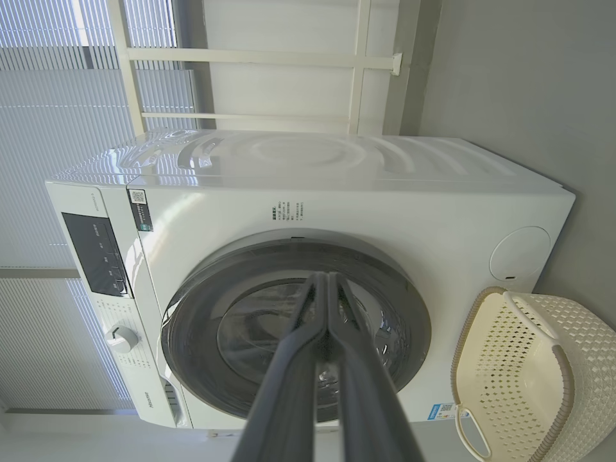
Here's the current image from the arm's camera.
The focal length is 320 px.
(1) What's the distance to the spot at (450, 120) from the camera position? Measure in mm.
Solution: 866
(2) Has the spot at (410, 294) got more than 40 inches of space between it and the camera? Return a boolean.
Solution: false
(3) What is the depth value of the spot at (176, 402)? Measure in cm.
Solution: 67.5
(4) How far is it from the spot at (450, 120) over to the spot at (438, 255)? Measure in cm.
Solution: 55.9
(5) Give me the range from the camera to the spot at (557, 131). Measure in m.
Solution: 0.495
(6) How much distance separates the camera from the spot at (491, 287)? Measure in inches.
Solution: 19.6
